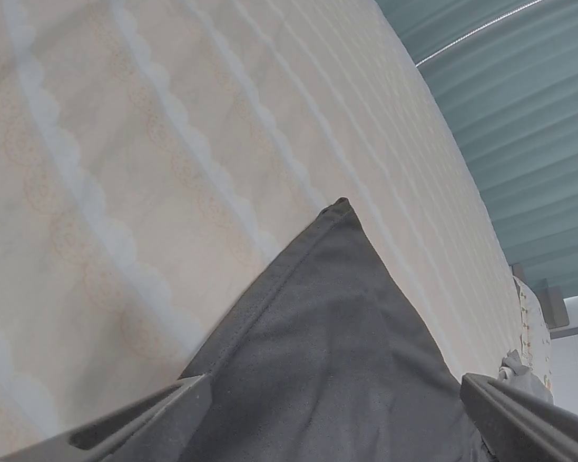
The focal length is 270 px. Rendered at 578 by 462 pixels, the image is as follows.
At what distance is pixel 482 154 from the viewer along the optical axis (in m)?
1.215

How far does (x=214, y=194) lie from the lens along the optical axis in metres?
0.173

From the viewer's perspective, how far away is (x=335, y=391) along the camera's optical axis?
176 millimetres

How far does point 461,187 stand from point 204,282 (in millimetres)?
833

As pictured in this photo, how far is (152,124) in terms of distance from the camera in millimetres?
158

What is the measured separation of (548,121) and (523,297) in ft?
2.964

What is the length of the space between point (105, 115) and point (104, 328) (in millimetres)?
114

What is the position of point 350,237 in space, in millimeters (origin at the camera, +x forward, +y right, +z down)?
(240, 55, 5)

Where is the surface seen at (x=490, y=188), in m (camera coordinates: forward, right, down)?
(1.263, 1.110, -0.254)

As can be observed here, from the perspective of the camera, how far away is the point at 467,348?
379 mm

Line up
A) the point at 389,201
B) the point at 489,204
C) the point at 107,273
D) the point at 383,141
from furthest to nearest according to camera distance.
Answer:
the point at 489,204 → the point at 383,141 → the point at 389,201 → the point at 107,273

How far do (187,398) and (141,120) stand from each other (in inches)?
5.99

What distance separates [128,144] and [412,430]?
1.102ft

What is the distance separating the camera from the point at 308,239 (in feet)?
0.684

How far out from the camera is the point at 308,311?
0.606ft

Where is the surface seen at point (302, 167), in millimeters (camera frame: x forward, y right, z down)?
(239, 11, -56)

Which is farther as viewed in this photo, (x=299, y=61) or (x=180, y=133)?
(x=299, y=61)

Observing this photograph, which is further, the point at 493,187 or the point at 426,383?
the point at 493,187

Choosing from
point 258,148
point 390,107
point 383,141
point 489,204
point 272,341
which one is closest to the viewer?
point 272,341

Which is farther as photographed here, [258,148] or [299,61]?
[299,61]

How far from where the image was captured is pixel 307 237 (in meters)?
0.209

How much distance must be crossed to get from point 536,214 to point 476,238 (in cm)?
97.5

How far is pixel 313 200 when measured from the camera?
233mm
